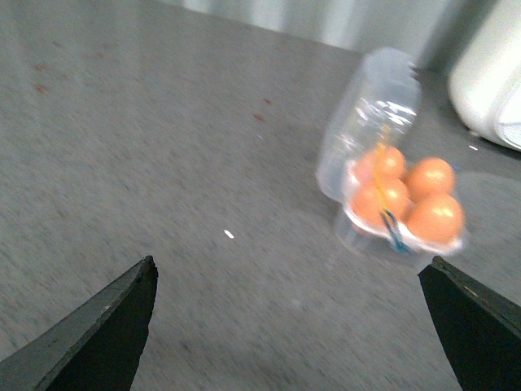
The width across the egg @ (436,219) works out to 0.040 m.
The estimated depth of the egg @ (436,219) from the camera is 0.241 m.
